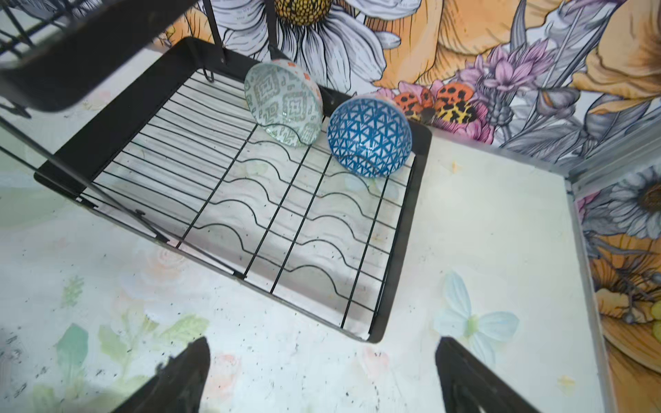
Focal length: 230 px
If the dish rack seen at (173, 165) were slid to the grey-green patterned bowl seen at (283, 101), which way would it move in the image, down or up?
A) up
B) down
A
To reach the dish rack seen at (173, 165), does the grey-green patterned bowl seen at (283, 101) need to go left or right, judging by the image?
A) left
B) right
A
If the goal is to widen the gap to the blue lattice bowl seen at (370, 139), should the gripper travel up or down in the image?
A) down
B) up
A
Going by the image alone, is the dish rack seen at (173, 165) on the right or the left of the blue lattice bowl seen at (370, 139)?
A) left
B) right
A
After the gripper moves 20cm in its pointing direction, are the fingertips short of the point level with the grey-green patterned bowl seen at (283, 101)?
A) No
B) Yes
B
